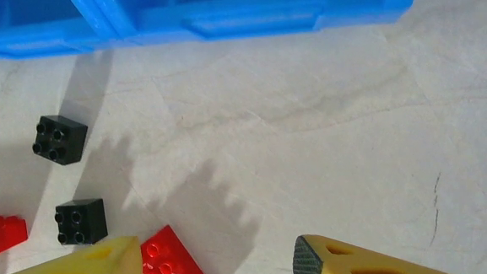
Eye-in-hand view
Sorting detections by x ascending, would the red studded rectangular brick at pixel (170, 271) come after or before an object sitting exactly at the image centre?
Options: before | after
before
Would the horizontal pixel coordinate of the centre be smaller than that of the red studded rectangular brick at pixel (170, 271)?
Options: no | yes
no
